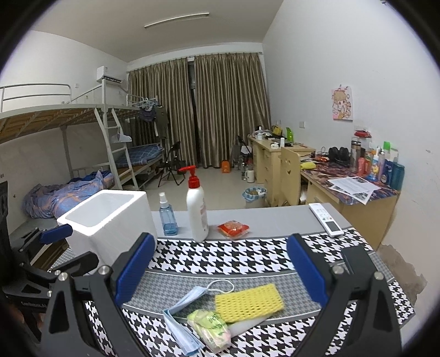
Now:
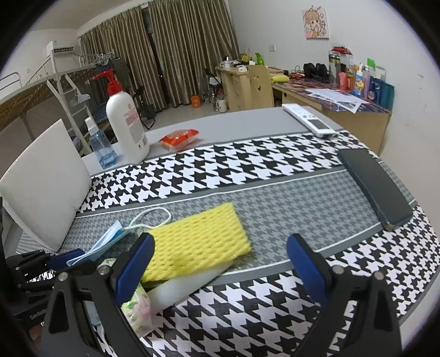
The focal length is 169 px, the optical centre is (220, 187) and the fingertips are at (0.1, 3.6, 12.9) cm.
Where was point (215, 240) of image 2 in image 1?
[267, 303]
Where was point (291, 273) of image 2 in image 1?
[301, 320]
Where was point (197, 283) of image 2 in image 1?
[253, 324]
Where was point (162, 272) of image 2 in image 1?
[236, 317]
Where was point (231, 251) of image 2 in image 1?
[275, 308]
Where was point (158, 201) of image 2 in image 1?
[223, 276]
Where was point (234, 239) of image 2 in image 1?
[276, 303]
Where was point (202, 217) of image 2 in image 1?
[257, 290]
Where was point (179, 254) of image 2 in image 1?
[247, 309]
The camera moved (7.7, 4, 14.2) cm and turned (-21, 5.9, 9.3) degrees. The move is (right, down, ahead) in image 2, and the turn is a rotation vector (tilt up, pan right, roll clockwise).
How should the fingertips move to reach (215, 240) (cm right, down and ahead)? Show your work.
In image 1: (267, 303)
Lens distortion: too large to triangulate
Depth by eye ≈ 13.5 cm
Right of the camera ≈ -0.4 cm
Down from the camera ≈ 4.4 cm
Offset = (right, down, depth) - fingertips = (-0.4, 4.4, 13.5) - (0.1, 3.6, 12.9) = (-0.5, 0.8, 0.6) cm
Between the fingers? yes
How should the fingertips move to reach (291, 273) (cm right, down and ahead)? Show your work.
In image 1: (301, 320)
Lens distortion: too large to triangulate
Depth by eye ≈ 12.9 cm
Right of the camera ≈ 6.4 cm
Down from the camera ≈ 7.8 cm
Offset = (right, down, depth) - fingertips = (6.4, 7.8, 12.9) - (0.1, 3.6, 12.9) = (6.3, 4.2, 0.0) cm
Between the fingers? no
